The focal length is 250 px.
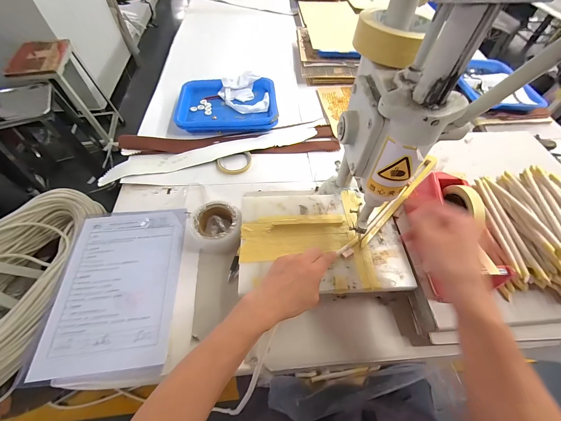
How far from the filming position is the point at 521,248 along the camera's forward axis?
395mm

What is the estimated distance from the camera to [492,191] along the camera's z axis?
448mm

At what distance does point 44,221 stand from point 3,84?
1202 millimetres

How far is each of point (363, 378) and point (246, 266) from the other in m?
0.376

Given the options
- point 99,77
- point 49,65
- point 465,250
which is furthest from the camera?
point 99,77

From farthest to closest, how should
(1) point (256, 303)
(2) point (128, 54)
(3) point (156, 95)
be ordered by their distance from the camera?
(2) point (128, 54) > (3) point (156, 95) > (1) point (256, 303)

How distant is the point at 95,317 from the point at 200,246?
0.207 m

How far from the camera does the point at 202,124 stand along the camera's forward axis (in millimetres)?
695

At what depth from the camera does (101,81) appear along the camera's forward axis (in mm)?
1517

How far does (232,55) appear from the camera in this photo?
934 mm

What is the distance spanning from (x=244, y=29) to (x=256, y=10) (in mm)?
203

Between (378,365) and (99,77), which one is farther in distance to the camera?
(99,77)

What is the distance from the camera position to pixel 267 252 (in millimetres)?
448

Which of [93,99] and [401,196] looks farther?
[93,99]

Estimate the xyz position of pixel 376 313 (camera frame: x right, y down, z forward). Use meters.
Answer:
(0.173, 0.185, 0.449)

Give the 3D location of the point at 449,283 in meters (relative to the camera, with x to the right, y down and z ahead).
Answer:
(0.194, 0.084, 0.286)

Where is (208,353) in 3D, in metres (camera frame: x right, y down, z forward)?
(-0.090, 0.180, 0.315)

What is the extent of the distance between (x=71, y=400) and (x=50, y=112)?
1155 mm

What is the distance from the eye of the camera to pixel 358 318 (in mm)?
448

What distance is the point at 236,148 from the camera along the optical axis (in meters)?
0.669

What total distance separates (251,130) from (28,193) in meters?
1.321

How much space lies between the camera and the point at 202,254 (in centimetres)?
50.4

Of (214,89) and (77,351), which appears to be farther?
(214,89)
